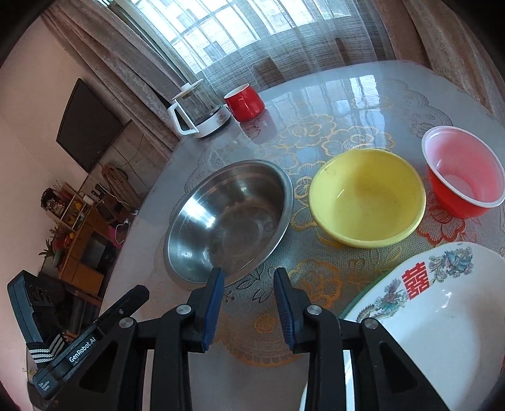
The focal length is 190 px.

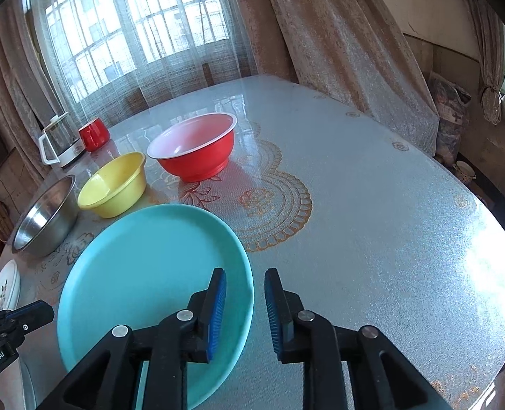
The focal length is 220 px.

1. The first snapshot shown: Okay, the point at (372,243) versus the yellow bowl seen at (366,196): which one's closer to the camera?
The point at (372,243).
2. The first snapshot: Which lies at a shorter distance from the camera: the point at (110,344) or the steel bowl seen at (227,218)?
The point at (110,344).
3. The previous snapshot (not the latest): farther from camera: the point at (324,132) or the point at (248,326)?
The point at (324,132).
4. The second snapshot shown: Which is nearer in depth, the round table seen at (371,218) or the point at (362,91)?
The round table seen at (371,218).
